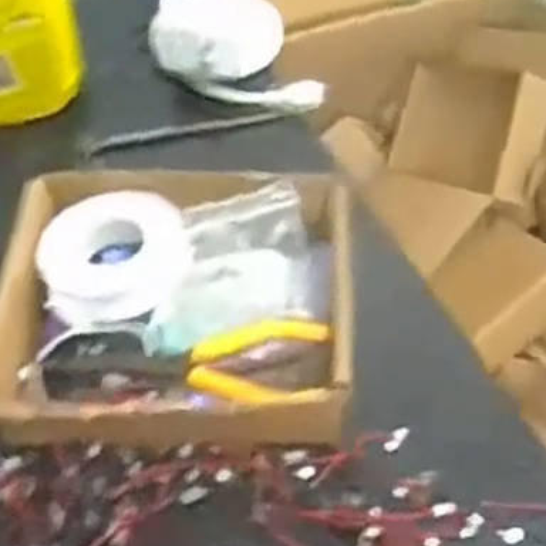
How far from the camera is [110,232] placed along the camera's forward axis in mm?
573

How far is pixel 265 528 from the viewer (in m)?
0.503

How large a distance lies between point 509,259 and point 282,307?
61.8 centimetres

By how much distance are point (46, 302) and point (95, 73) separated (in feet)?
0.702

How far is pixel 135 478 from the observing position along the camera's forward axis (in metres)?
0.521

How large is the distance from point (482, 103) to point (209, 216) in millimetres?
633

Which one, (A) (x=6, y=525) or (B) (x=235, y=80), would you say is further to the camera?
(B) (x=235, y=80)

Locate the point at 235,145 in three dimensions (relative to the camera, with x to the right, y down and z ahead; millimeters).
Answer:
(-23, -79, 677)

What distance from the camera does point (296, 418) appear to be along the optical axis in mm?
499

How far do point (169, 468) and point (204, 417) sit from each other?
1.70 inches

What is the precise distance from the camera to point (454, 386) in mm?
551

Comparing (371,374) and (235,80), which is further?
(235,80)

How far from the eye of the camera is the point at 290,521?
1.656ft

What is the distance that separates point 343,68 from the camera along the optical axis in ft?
4.103

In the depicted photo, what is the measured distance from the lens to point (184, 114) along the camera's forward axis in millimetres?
705

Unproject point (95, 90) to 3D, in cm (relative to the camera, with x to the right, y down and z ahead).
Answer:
(-11.4, -11.8, 70.3)

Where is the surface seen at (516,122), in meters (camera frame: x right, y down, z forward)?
(0.237, -0.146, 1.041)

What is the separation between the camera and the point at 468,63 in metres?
1.127

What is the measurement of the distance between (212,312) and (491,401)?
0.146 m

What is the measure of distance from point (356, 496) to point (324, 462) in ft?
0.076

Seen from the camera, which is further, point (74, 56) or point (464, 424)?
point (74, 56)
